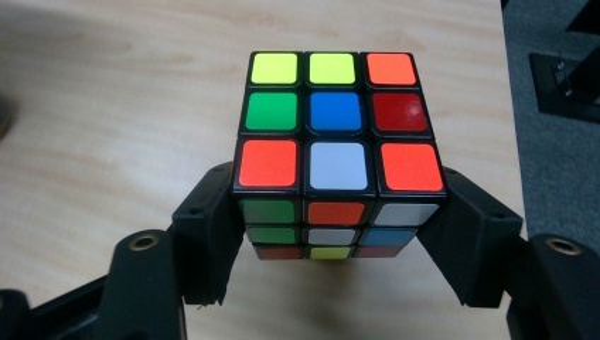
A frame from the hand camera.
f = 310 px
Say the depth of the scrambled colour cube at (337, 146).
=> 0.074 m
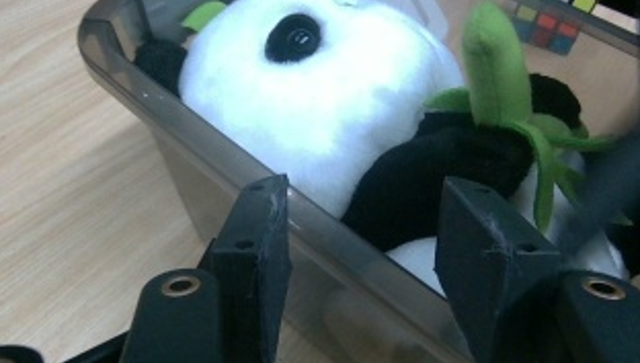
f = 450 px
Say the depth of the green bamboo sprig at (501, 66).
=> 0.127 m
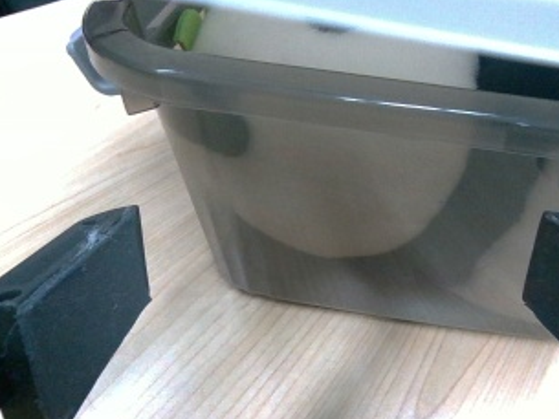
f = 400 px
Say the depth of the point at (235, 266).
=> 0.180 m
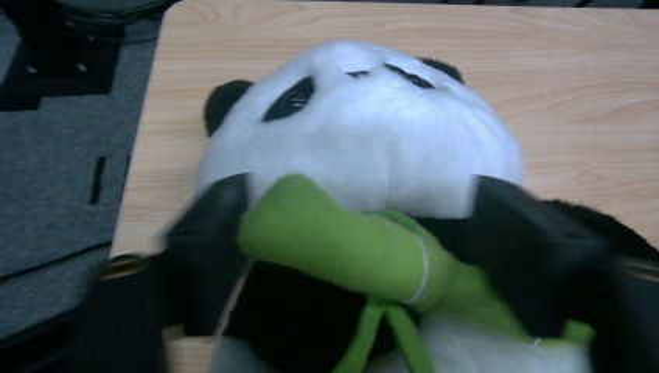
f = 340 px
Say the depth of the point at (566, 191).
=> 0.230 m
